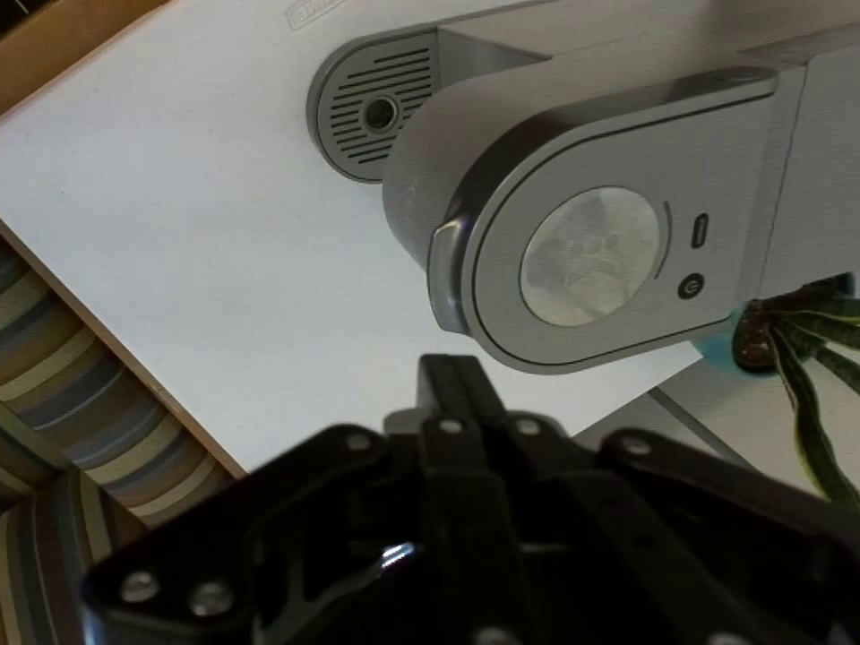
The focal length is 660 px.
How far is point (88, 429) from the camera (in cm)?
68.9
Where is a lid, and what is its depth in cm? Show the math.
Position in the image: (596, 252)
Edge pixels: (533, 312), (645, 200)
Apparent size = sqrt((645 - 533)^2 + (312 - 200)^2) = 158 px
Real size: about 6.1 cm
Distance from the camera = focal length * real size / apparent size = 660 * 6.1 / 158 = 25.5 cm
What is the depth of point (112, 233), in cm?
53.3
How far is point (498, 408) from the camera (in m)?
0.14
